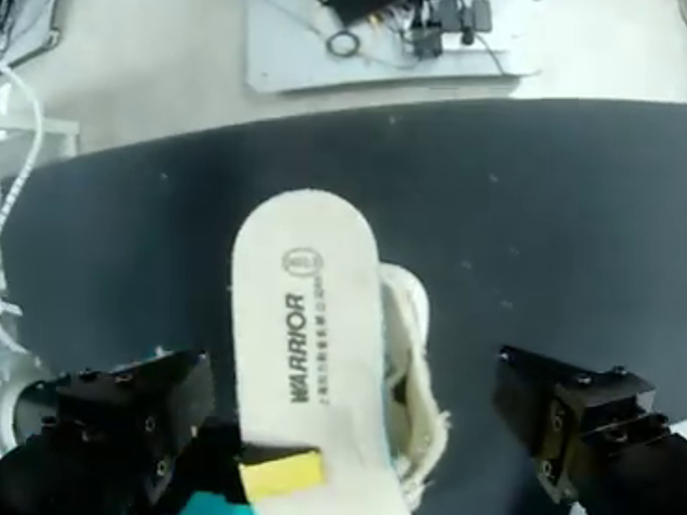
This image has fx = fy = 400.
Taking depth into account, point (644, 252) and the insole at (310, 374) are 0.328 m apart.
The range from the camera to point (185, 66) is 1.058 m.
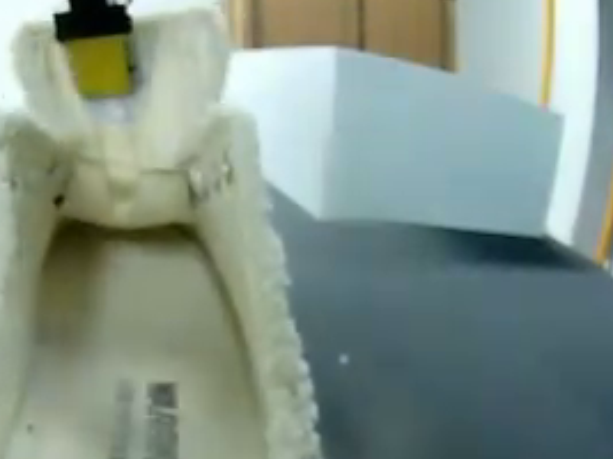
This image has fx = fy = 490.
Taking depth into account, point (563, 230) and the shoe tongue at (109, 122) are 1.938 m apart.
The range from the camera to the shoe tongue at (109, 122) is 0.171 m.
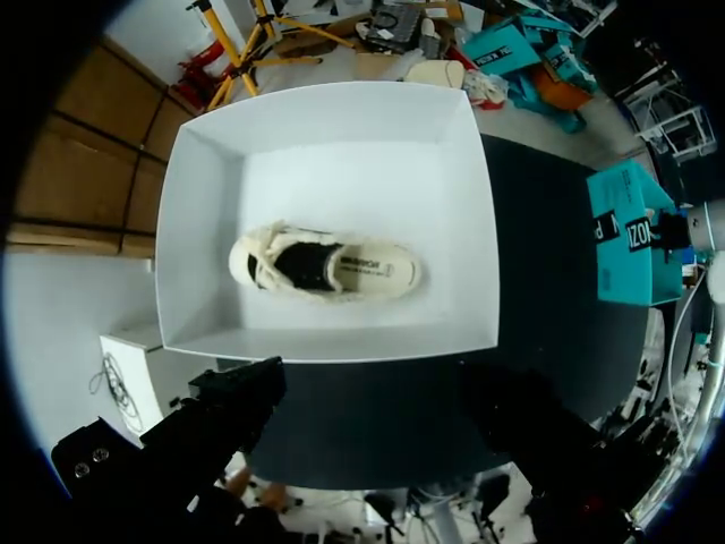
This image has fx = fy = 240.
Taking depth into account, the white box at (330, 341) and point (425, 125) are 0.322 m apart.
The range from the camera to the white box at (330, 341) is 0.274 m.
